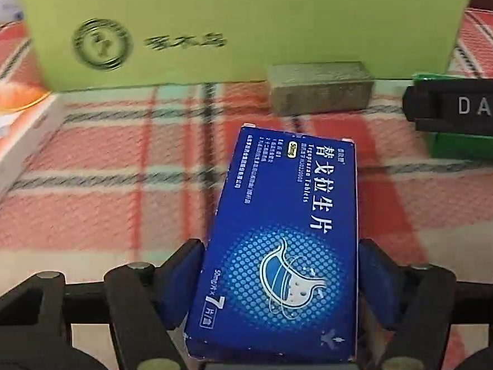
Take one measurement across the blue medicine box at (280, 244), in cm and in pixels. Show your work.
Physical size: about 5.1 cm
Edges: (208, 242), (357, 247)
Size in the image = sqrt((357 - 208)^2 + (247 - 242)^2) = 149 px
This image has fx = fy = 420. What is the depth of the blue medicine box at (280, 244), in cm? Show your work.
Depth = focal length * physical size / size in the image = 420 * 5.1 / 149 = 14.4 cm
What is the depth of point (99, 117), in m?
0.22
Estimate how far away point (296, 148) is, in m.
0.17
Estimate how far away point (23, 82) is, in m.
0.24
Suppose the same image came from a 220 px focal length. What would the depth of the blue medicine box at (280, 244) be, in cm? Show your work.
Depth = focal length * physical size / size in the image = 220 * 5.1 / 149 = 7.5 cm
